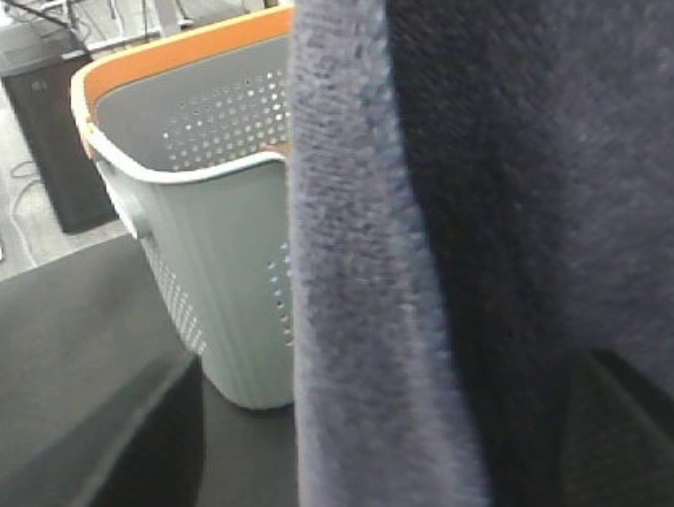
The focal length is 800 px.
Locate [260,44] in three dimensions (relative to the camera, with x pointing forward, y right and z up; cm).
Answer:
(66.9, -6.4, 17.5)

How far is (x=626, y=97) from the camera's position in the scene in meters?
0.106

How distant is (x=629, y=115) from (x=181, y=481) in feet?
0.256

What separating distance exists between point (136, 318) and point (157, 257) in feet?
0.454

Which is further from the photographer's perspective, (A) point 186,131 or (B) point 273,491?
(A) point 186,131

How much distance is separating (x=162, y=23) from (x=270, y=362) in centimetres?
212.0

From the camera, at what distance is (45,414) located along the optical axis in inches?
23.04

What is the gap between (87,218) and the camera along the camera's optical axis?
209.8cm

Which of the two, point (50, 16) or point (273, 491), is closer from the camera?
point (273, 491)

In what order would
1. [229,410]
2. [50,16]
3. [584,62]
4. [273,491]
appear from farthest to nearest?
[50,16] > [229,410] > [273,491] > [584,62]

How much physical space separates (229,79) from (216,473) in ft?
1.054

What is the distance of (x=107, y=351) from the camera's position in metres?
0.630

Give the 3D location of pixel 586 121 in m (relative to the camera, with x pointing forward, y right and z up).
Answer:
(0.107, 0.034, 0.018)

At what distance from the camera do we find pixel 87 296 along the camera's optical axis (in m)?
0.695

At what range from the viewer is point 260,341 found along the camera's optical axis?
1.685 ft

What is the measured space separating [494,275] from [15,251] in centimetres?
213.0

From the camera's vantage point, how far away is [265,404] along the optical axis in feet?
1.779

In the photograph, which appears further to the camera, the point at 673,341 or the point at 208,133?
the point at 208,133

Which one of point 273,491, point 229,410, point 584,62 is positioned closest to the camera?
point 584,62

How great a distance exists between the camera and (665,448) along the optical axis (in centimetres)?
8.9

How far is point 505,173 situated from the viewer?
0.111m

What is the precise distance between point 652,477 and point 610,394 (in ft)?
0.045

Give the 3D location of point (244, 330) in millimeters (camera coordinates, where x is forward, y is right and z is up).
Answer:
(507, -57, -47)
